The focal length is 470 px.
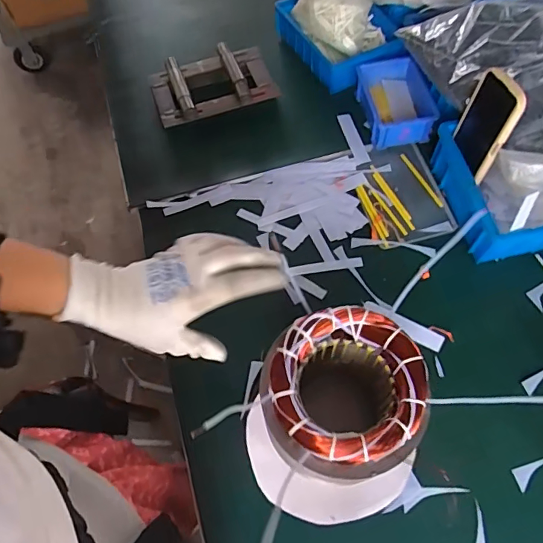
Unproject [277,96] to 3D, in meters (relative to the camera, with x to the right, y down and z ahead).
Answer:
(0.010, -0.296, 0.793)

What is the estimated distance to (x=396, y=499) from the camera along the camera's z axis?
0.529 m

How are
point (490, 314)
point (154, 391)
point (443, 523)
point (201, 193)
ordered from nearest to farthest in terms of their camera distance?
point (443, 523) < point (490, 314) < point (201, 193) < point (154, 391)

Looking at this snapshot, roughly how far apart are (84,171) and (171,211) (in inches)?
49.09

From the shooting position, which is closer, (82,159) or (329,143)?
(329,143)

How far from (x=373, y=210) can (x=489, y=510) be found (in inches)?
16.13

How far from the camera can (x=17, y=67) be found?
2003mm

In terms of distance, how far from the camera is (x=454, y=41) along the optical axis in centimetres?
65.5

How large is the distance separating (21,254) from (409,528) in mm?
484

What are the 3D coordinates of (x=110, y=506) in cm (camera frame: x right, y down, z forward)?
(-12.7, 18.5, 37.0)

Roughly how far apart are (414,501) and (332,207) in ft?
1.326

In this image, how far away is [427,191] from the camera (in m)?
0.727

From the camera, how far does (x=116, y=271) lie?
406 mm

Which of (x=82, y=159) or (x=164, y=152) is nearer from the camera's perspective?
(x=164, y=152)

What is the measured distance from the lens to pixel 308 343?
43.5 cm

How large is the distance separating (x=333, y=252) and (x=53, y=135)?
1593 mm

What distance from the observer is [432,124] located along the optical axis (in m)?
0.711

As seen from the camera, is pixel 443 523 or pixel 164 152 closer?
pixel 443 523

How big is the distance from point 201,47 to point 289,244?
1.709 ft

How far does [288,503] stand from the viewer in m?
0.529

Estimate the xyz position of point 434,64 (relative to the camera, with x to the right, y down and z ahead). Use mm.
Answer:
(235, -299, 678)

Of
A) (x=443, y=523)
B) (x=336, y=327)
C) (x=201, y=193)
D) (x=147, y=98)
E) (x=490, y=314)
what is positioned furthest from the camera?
(x=147, y=98)

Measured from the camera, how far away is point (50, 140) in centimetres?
187.9
